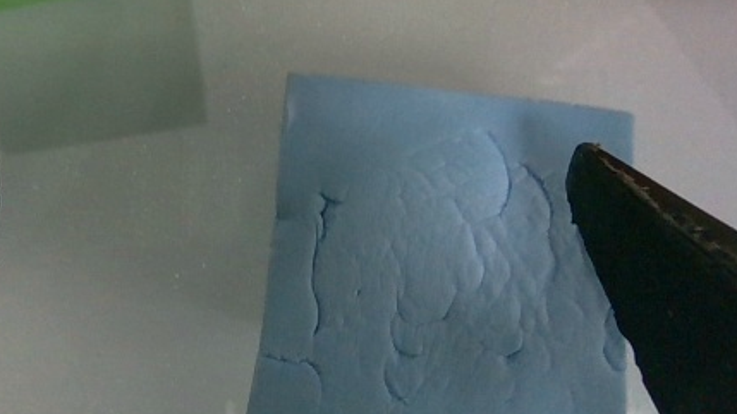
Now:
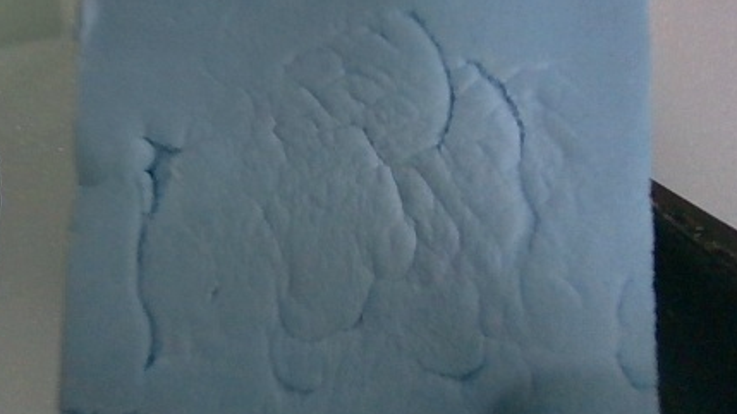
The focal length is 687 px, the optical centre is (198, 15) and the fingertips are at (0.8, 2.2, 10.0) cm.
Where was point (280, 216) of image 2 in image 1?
[401, 248]
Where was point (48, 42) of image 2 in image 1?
[197, 128]
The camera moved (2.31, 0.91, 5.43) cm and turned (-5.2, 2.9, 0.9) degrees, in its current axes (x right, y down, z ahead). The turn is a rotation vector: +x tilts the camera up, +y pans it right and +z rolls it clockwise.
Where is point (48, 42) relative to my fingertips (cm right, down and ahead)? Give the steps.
In image 1: (197, 128)
Lens distortion: small
Corrected for the turn = (197, 128) rotated by (5.2, -2.9, -0.9) degrees = (164, 65)
Parallax in x = 164 - 48 = 116 px
Pixels from centre = 164 - 198 = -34 px
Depth = (focal length * move right - pixels from centre * move ahead) / parallax = (687 * 2.31 - (-34) * 5.43) / 116 = (1586.97 - (-184.62)) / 116 = 1771.59 / 116 = 15.3 cm
Right of the camera = (x - centre x) * depth / focal length = (48 - 198) * 15.3 / 687 = -3.3 cm
Down from the camera = (y - centre y) * depth / focal length = (42 - 15) * 15.3 / 687 = 0.6 cm
Offset = (right, down, depth) - fingertips = (-3.3, 0.6, 15.3) - (0.8, 2.2, 10.0) = (-4.1, -1.6, 5.3) cm
Between the fingers? no
